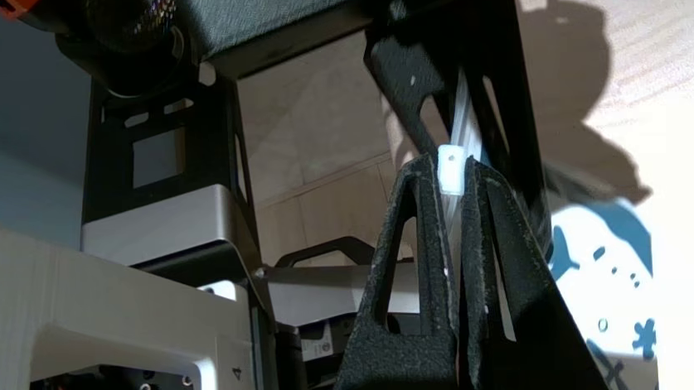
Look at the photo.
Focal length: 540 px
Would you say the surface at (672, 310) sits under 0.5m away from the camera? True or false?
true
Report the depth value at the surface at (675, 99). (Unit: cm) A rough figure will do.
That's 25cm.
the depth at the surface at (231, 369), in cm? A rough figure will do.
40cm from the camera.
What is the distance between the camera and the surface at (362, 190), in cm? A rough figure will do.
124cm from the camera.
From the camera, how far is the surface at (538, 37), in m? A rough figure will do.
Maybe 0.31m.
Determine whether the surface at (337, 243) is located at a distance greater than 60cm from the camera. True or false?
true
